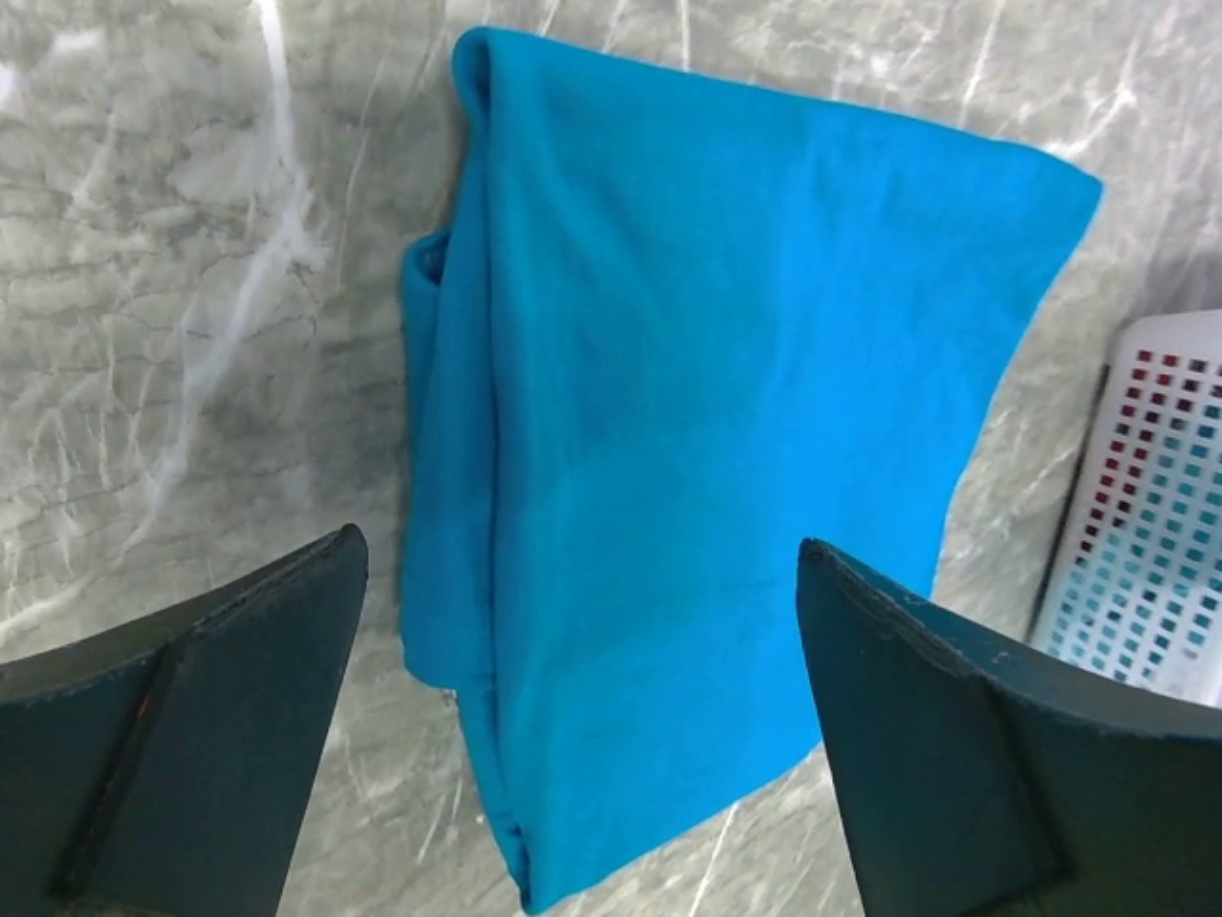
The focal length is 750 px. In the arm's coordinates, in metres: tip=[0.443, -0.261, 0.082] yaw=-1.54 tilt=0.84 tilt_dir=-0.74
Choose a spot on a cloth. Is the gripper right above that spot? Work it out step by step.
Cloth: at (718, 316)
Where the gripper would land: (485, 496)
Error right in the image ≈ 0.069 m
Error up in the image ≈ 0.039 m
Image right, in the arm's axes = (cos(yaw), sin(yaw)) = (cos(-1.54), sin(-1.54)) = (0.031, -1.000)
Image up, in the arm's axes = (-sin(yaw), cos(yaw)) = (1.000, 0.031)
Move = error right × image right + error up × image up = 0.069 × (0.031, -1.000) + 0.039 × (1.000, 0.031) = (0.041, -0.068) m
Target = tip + move = (0.443, -0.261) + (0.041, -0.068) = (0.484, -0.329) m
Distance to move = √(0.041² + (-0.068)²) = 0.079 m
Lined up (within 0.02 m)? 0.079 ≥ 0.02, so no
